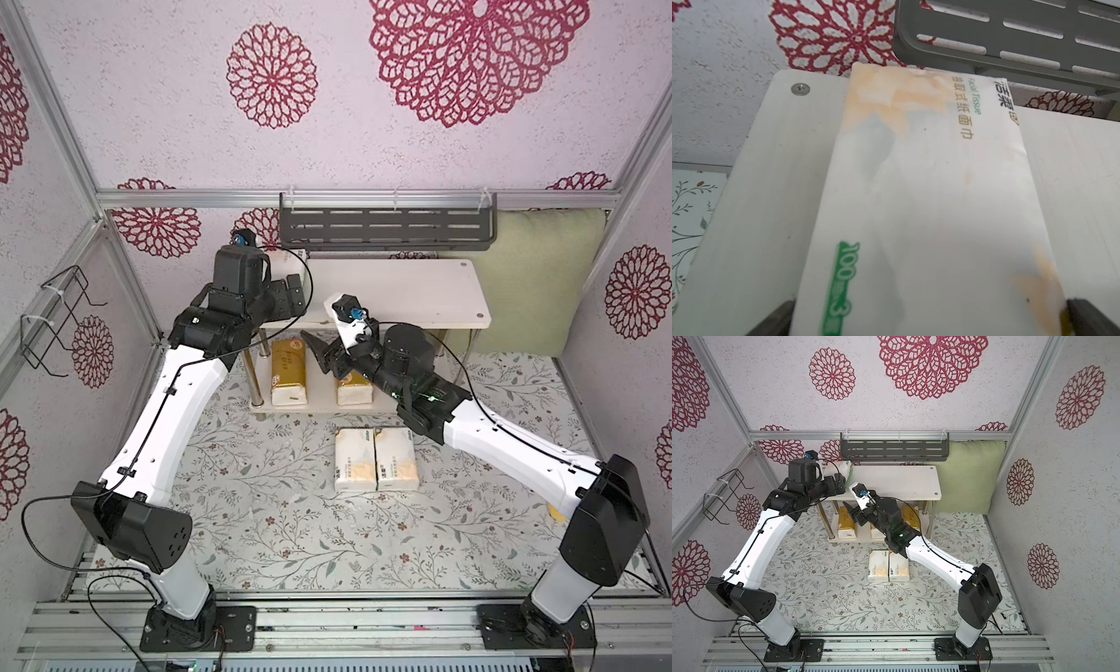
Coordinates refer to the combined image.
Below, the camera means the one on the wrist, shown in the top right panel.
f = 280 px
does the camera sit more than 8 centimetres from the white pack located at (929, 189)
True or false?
true

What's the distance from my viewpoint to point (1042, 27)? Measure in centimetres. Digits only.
26.8

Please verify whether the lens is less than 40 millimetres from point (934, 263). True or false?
false

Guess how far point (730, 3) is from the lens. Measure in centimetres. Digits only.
35.5

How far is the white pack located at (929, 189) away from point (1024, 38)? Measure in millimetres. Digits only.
248

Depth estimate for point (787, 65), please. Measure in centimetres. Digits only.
41.7

